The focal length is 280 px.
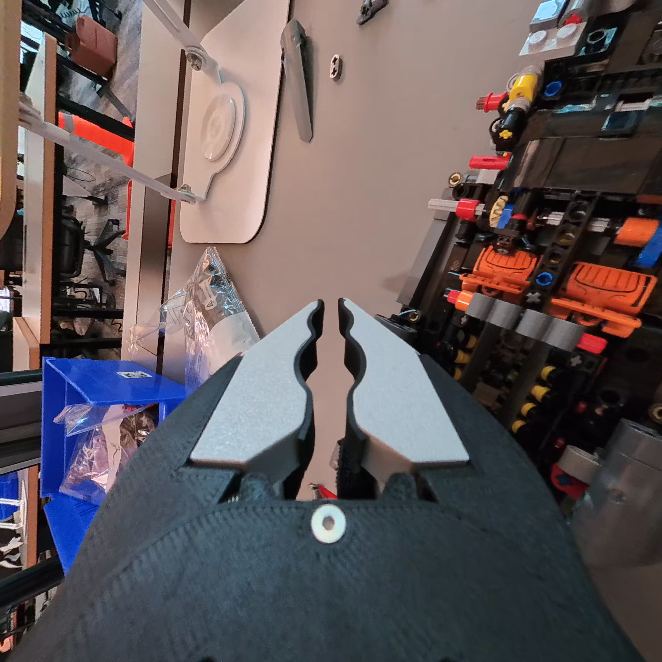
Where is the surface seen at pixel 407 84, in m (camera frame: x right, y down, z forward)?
(0.047, -0.151, 0.170)

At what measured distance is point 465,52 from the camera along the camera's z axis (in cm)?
15.0

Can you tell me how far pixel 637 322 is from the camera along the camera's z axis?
0.288ft

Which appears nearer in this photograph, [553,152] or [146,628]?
[146,628]

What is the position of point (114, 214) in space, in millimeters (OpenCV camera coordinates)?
(-2326, -1253, 2991)

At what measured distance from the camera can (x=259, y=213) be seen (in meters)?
0.254

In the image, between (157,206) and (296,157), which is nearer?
(296,157)

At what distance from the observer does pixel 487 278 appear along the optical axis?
119 mm

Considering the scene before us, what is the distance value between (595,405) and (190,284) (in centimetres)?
32.3

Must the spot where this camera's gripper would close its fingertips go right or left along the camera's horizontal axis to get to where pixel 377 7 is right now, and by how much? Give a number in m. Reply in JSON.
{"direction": "right", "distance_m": 0.030}

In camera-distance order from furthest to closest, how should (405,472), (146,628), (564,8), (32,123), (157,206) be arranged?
(157,206) > (32,123) > (564,8) > (405,472) > (146,628)

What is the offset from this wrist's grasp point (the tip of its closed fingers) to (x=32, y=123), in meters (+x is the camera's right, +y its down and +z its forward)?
(-0.191, -0.117, 0.026)

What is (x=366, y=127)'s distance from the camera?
189 mm

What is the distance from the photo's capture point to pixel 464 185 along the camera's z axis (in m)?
0.132

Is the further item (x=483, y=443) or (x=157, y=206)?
(x=157, y=206)

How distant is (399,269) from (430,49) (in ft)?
0.415

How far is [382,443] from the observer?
0.218ft

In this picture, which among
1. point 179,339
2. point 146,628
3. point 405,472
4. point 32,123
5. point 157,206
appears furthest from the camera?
point 157,206

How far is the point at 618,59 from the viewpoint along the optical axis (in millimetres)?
90

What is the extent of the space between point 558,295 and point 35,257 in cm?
186.9

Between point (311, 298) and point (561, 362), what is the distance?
0.521 ft

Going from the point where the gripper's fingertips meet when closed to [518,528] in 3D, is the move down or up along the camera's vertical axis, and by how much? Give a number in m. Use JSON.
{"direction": "down", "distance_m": 0.052}

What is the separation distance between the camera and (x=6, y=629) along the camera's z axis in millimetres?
3095

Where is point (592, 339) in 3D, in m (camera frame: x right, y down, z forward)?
(0.080, 0.002, 0.085)

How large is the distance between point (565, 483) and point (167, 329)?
423 millimetres

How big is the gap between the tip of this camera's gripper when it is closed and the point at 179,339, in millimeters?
289

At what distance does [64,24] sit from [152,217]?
15.652 feet
